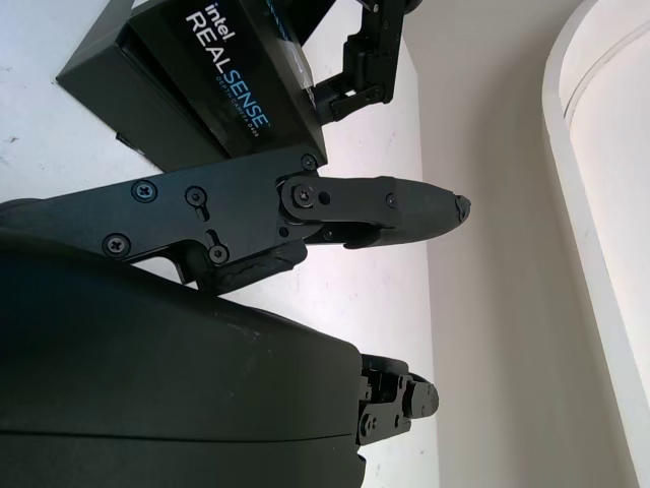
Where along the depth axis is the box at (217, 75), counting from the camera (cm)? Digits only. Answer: 15.5
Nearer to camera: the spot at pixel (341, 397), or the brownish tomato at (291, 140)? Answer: Not found.
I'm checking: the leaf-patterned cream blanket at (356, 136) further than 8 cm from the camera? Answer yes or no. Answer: No leaf-patterned cream blanket visible.
